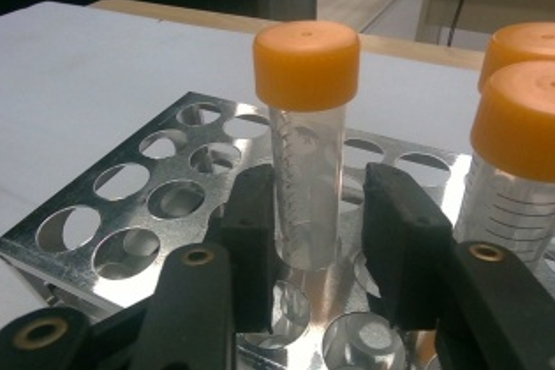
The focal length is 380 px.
Prompt: How wide is the orange cap located at (307, 51), so I know how far to open the claw (mm)?
Response: 18 millimeters

Prompt: What is the distance between the orange cap located at (307, 51) and the orange-capped tube located at (532, 41), measured point to point (mm)?
Response: 45 millimeters

Prompt: Estimate the distance from the camera to the orange-capped tube located at (532, 41). In mm, please.
Response: 72 millimeters

